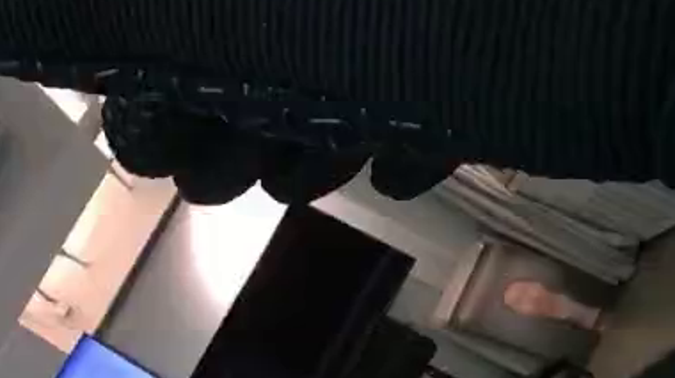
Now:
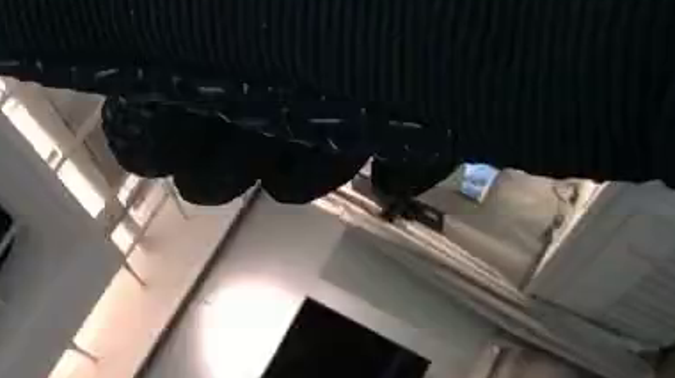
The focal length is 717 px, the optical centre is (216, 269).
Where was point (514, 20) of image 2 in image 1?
on the gripper
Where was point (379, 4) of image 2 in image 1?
on the gripper
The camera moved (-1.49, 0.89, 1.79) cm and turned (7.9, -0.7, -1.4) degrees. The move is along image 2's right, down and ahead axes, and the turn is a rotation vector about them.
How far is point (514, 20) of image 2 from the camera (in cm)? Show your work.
In image 1: it moves with the camera, so can't triangulate
Depth by eye: about 5.7 cm
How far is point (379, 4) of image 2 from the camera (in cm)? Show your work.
In image 1: it moves with the camera, so can't triangulate
Depth by eye: about 6.1 cm
